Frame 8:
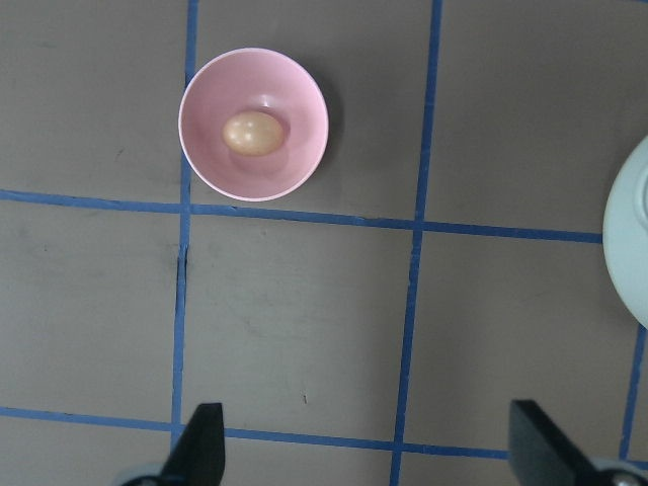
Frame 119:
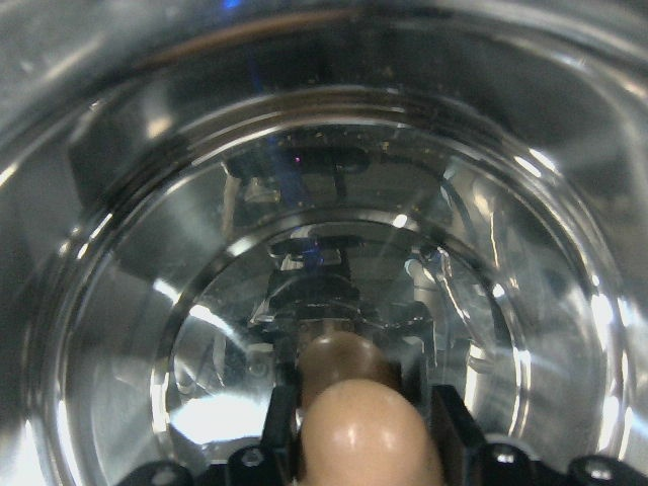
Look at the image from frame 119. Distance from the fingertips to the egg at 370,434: 4 cm.
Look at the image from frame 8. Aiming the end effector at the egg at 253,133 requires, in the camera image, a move up.
